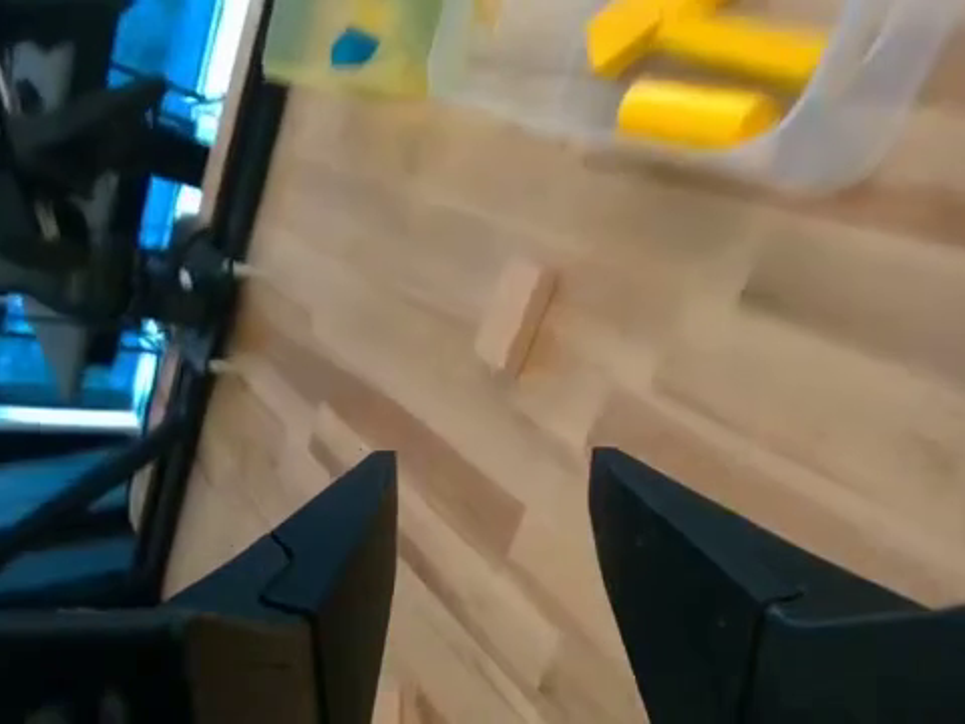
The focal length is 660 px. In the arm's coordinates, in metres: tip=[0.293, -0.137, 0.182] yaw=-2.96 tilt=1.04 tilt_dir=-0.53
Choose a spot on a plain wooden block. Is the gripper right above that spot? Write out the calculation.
Plain wooden block: at (521, 298)
Going straight down, the gripper lands at: (905, 499)
Gap right in the picture ≈ -0.157 m
Gap up in the picture ≈ 0.110 m
Picture right, in the arm's axes = (cos(yaw), sin(yaw)) = (cos(-2.96), sin(-2.96)) = (-0.984, -0.181)
Picture up, in the arm's axes = (-sin(yaw), cos(yaw)) = (0.181, -0.984)
Move = gap right × picture right + gap up × picture up = -0.157 × (-0.984, -0.181) + 0.110 × (0.181, -0.984) = (0.174, -0.080) m
Goal = tip + move = (0.293, -0.137) + (0.174, -0.080) = (0.467, -0.217) m
Distance to move = √(0.174² + (-0.080)²) = 0.192 m
Lined up (within 0.02 m)? 0.192 ≥ 0.02, so no
